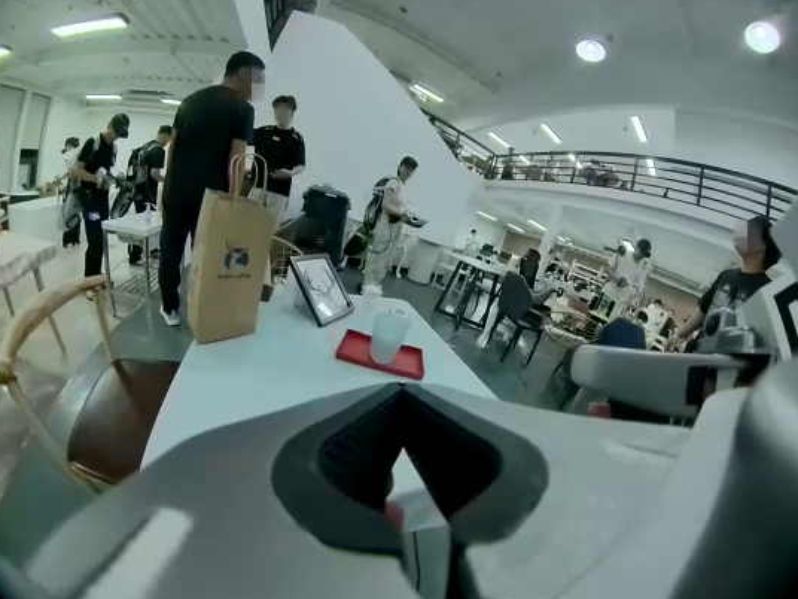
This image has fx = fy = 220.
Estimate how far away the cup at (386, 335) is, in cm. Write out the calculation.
Real span: about 12.8 cm
Opposite edges: (378, 363), (396, 307)
Span in the image = sqrt((396 - 378)^2 + (363 - 307)^2) = 59 px
Depth = focal length * real span / span in the image = 220 * 12.8 / 59 = 47.7 cm
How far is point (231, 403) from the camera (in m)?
0.259
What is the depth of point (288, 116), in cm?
169.5
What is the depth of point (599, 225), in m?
3.338
